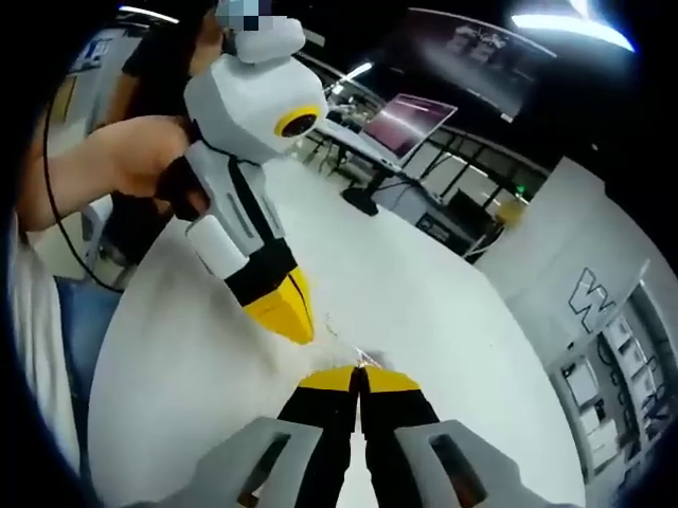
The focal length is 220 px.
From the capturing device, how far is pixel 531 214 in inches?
75.71

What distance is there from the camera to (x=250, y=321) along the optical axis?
0.533 ft

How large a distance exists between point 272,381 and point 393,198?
254.2 centimetres

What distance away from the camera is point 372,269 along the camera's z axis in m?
0.340

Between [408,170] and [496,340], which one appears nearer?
[496,340]

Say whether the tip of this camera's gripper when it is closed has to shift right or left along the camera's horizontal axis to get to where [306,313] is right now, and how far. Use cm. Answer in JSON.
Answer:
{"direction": "left", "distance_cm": 3.9}

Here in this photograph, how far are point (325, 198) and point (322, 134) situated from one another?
0.152 meters

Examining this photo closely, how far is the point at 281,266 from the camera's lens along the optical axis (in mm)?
124

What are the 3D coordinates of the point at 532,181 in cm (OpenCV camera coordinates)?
(270.9, -121.0, 236.6)

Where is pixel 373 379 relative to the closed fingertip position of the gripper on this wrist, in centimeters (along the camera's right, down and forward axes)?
(-0.1, -0.3, -3.8)

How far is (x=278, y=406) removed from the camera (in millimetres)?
122

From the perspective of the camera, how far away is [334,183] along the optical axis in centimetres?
56.0

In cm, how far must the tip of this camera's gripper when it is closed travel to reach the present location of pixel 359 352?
8.2

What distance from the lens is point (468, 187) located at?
3414mm

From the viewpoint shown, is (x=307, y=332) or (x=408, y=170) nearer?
(x=307, y=332)

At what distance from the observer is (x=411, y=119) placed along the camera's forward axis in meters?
0.547

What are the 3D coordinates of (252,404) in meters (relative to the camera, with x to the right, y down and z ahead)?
(-0.064, 0.093, 0.114)

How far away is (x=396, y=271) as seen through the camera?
38.8 cm

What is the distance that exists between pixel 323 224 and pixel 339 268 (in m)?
0.096

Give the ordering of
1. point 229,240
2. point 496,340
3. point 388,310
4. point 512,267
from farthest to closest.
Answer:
point 512,267
point 496,340
point 388,310
point 229,240

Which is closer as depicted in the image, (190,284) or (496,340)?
(190,284)

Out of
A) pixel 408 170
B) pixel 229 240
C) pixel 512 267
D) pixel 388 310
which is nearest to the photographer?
pixel 229 240

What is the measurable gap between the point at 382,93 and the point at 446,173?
2279mm

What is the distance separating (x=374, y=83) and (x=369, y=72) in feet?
0.951

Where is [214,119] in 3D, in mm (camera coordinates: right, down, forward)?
(-62, -65, 72)

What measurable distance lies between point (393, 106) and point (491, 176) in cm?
339.1

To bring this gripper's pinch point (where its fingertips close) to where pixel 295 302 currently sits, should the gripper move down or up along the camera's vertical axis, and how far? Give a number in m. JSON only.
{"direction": "up", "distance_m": 0.032}
